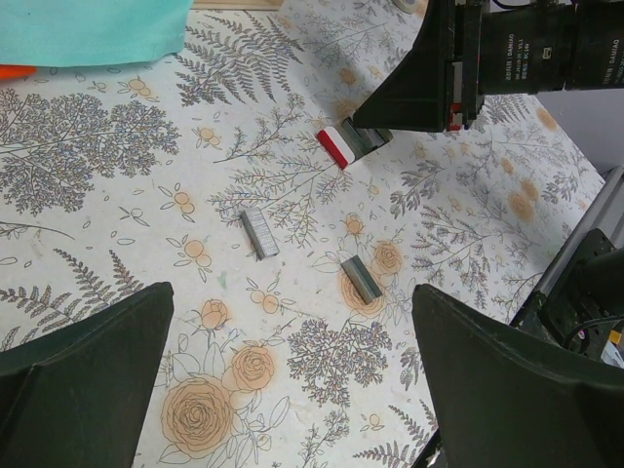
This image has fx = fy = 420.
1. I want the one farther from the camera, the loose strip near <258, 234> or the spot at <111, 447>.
The loose strip near <258, 234> is the farther one.
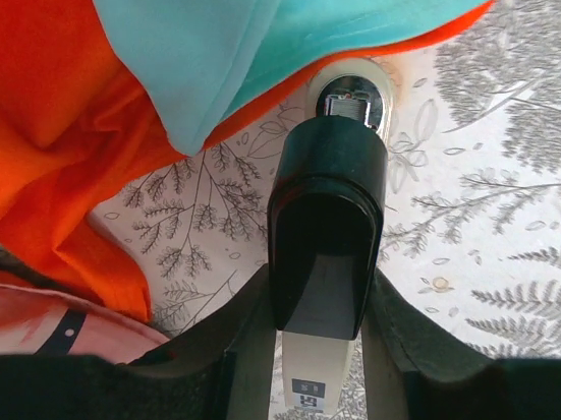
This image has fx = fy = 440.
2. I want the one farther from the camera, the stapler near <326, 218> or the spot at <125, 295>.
The spot at <125, 295> is the farther one.
